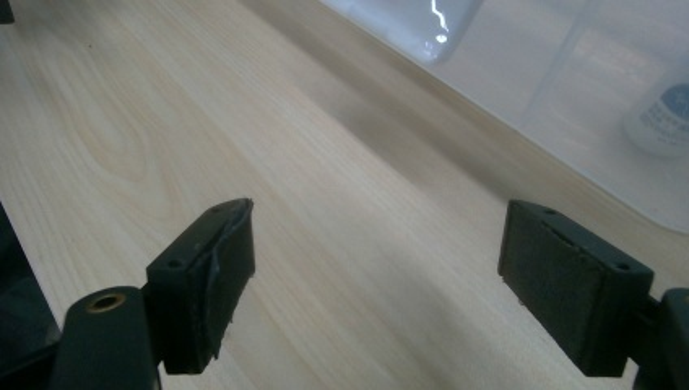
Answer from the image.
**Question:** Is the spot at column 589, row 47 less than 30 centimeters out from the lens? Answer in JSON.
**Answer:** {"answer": true}

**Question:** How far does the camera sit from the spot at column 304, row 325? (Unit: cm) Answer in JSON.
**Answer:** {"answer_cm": 14.4}

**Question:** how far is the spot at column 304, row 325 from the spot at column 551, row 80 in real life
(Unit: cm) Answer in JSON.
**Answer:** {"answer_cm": 17.3}

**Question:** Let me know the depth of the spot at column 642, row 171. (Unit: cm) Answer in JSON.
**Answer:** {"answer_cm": 15.7}

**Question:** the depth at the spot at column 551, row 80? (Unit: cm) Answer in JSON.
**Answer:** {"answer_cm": 18.4}

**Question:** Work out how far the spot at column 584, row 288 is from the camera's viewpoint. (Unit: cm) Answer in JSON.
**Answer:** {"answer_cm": 7.0}

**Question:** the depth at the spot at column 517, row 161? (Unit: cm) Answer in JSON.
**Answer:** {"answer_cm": 16.5}

